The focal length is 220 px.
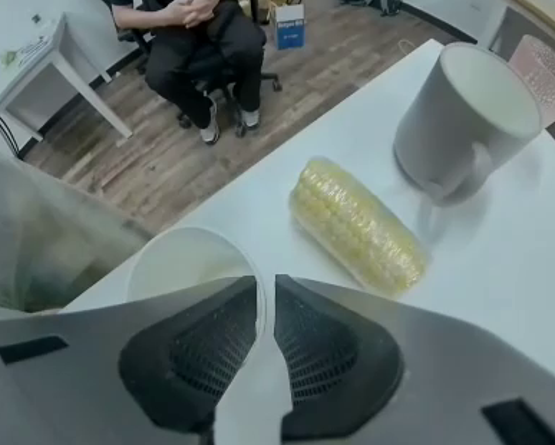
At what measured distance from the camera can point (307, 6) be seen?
54.28 inches

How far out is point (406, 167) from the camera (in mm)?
162

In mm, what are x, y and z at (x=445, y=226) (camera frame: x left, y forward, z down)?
(-140, 162, 9)

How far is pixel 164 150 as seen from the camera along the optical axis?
112.4cm

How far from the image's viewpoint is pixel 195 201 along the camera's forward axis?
1040 mm

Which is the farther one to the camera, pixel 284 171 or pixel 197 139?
pixel 197 139

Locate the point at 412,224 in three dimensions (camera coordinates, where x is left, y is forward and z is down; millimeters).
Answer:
(-110, 168, 6)

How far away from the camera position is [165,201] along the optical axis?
41.41 inches

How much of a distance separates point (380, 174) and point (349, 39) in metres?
1.751

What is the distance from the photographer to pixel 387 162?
0.587 ft

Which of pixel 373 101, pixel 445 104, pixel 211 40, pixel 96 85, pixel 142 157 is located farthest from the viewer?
pixel 96 85

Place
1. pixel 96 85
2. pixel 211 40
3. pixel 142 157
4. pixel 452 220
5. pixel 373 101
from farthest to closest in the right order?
pixel 96 85, pixel 142 157, pixel 211 40, pixel 373 101, pixel 452 220

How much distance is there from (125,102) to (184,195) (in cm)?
102.8

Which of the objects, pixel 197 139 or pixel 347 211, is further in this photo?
pixel 197 139

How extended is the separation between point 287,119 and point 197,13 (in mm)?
739

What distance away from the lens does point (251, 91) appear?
0.861m

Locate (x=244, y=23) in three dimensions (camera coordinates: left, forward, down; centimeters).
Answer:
(11.4, 58.6, -72.6)

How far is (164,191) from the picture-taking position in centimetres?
106.6

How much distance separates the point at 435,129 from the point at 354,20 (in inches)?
81.56

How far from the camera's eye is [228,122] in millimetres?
1137

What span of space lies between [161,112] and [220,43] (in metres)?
0.808

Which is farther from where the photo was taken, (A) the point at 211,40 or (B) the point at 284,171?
(A) the point at 211,40

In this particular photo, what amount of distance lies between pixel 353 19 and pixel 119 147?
2.131 m
